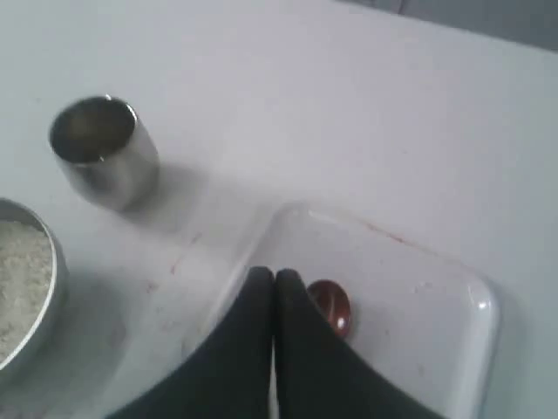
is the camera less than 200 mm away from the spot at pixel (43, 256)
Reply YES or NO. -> NO
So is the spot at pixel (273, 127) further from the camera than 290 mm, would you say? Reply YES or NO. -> YES
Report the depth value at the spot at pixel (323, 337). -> 82 mm
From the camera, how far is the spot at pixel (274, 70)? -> 503 mm
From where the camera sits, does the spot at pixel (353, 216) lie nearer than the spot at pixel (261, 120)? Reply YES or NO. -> YES
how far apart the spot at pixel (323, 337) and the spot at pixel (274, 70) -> 453 mm
